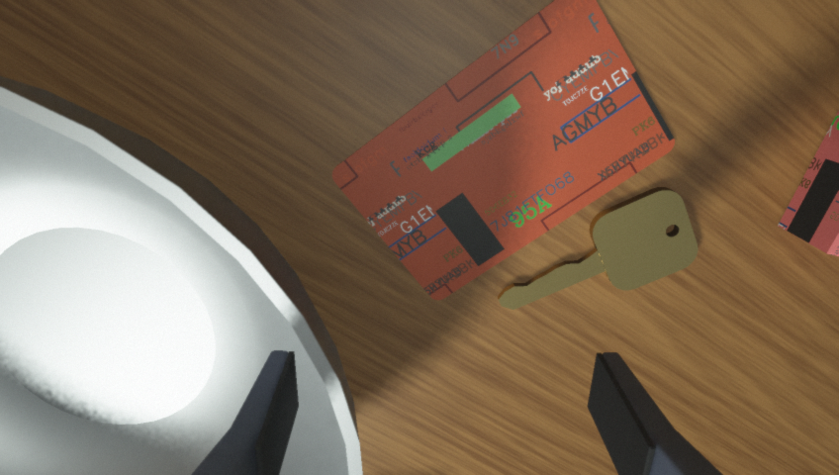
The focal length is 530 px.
### Tell me the up/down offset of the card relative to the end effector's line of sight in the wrist image. In mm, please. A rough figure will do. Reply in plain English.
Viewed through the wrist-mounted camera, the card is displaced vertically from the gripper's boresight by 49 mm up.

### How much left-right adjustment before the fingers are lined up with point (400, 9)? In mm, please. A rough figure will do. Reply in plain English.
The left/right gap between the gripper fingers and point (400, 9) measures 11 mm to the left.

### so is the bowl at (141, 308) left of the tool tip or what
Write 1 for yes and 0 for no.
1

### Specify the displacement of the fingertips to the key, resolved along the gripper's left-right, up-down and forward-back axes. In mm, please. A rough figure will do. Reply in plain English.
Reaching the key means the fingers travel 56 mm to the right, 18 mm up and 38 mm forward.

### in gripper frame, up/down to point (66, 170)? In mm, please. A rough figure will do. Reply in plain English.
To bring the jaws onto point (66, 170) vertically in the wrist view, the gripper should travel 45 mm up.

### What side-to-side motion aligns the claw with point (120, 406)? In mm, please. A rough figure will do. Reply in plain English.
In the left-right direction, point (120, 406) is displaced from the claw by 109 mm to the left.

